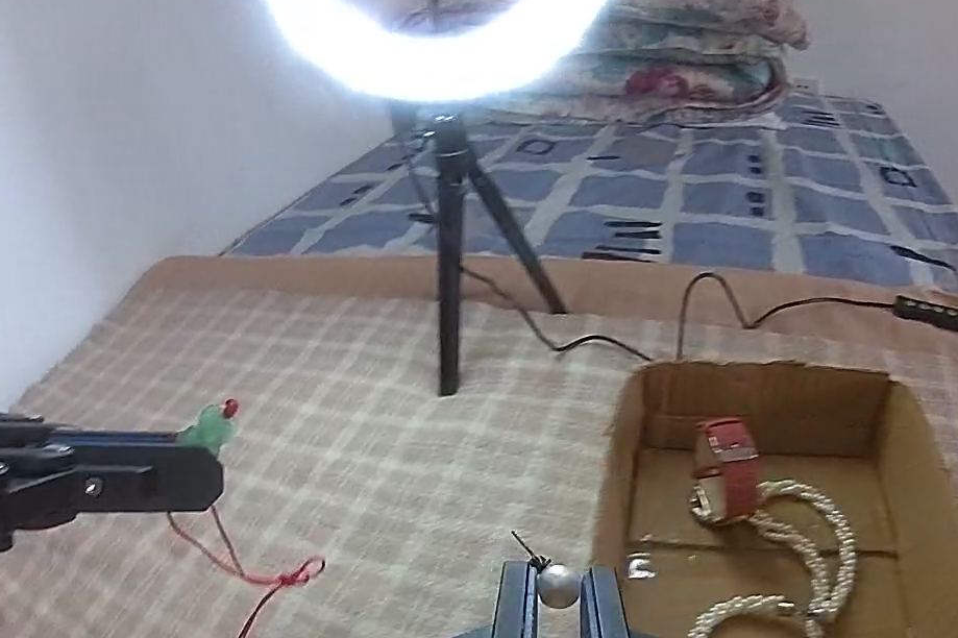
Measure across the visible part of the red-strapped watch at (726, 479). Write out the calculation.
True size ≈ 5.4 cm
Endpoints: (726, 418), (726, 522)
Size in pixels = 522 − 418 = 104 px
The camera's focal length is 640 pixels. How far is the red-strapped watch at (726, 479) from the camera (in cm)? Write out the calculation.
Distance = focal length × true size / size in pixels = 640 × 5.4 / 104 = 33.2 cm
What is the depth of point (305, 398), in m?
0.485
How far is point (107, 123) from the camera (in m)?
0.583
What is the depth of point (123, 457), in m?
0.139
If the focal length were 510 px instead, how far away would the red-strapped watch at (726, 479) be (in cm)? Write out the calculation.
Distance = focal length × true size / size in pixels = 510 × 5.4 / 104 = 26.5 cm
